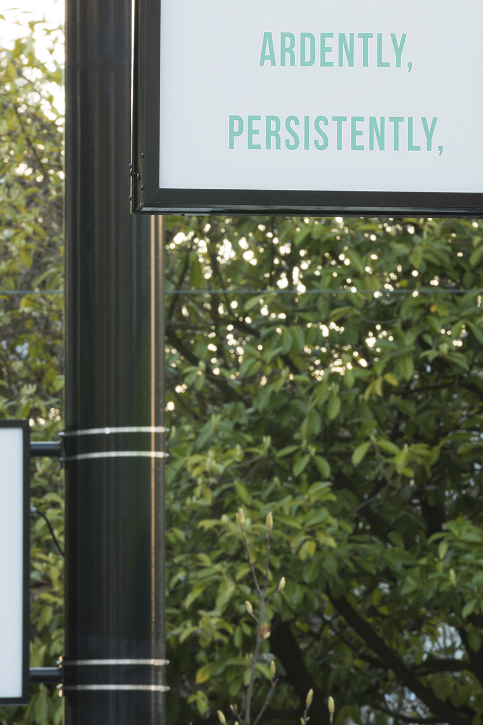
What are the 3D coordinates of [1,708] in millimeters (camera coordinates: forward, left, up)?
(20664, 1528, -2204)

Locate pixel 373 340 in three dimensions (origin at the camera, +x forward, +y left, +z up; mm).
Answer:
(19597, -801, 136)

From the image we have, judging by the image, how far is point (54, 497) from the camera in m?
19.3

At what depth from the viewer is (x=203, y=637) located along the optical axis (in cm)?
1785

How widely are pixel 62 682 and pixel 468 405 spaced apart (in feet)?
34.7

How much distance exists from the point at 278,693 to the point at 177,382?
2.91 m

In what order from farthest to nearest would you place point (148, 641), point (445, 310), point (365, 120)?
point (445, 310) > point (148, 641) > point (365, 120)

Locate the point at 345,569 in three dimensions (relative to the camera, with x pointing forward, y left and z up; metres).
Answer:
(20.00, -0.64, -1.28)

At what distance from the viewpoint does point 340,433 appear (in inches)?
803

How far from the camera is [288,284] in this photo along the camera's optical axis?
20541 mm

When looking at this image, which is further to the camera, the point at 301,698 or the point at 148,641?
the point at 301,698

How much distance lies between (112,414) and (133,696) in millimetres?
896

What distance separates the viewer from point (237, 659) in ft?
58.0

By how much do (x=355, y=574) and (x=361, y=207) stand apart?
14.8m

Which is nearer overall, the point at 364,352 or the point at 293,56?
the point at 293,56

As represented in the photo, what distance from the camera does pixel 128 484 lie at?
10.2m

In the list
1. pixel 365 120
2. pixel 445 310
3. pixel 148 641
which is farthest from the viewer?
pixel 445 310

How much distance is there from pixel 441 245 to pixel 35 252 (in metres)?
4.24

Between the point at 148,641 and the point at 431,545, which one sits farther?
the point at 431,545

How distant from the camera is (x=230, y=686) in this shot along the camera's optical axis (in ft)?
59.3

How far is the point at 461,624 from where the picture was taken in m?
19.8

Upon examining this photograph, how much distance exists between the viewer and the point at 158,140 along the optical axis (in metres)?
5.58

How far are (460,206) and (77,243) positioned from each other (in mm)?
4851
